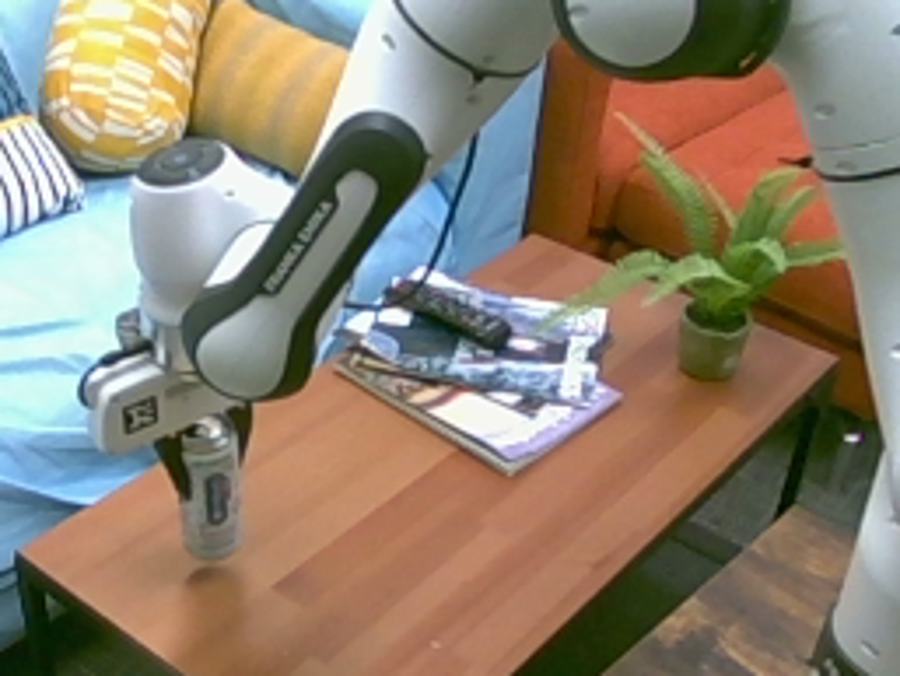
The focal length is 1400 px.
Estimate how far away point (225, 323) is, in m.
0.954
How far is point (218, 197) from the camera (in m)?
1.011
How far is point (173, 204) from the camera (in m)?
1.005
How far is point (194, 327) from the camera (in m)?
0.978
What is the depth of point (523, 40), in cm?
83.0
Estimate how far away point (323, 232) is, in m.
0.899
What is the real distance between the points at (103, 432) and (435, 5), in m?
0.461
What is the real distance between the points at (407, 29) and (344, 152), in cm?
8.3
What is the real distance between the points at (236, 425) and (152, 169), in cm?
28.4
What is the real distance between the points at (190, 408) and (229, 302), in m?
0.228
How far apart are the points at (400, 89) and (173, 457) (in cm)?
45.0
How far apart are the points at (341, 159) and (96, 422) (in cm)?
35.6
